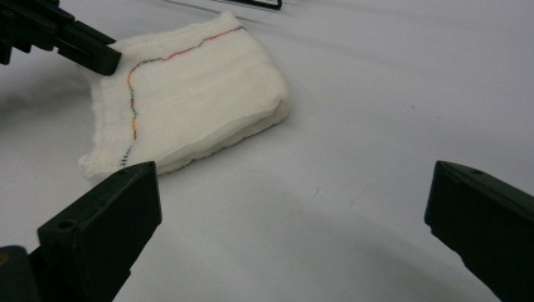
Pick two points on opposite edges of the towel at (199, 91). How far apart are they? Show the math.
True span ≈ 13.7 cm
Edges: (94, 119), (278, 70)
Apparent span = √((278 - 94)² + (119 - 70)²) = 190 px
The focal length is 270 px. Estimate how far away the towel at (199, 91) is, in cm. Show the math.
Distance from the camera = focal length · true span / apparent span = 270 · 13.7 / 190 = 19.5 cm
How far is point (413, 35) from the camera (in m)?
0.207
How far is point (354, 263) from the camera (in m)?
0.120
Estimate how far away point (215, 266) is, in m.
0.131
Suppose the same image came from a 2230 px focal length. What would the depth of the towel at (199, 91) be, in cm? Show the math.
Distance from the camera = focal length · true span / apparent span = 2230 · 13.7 / 190 = 160.8 cm
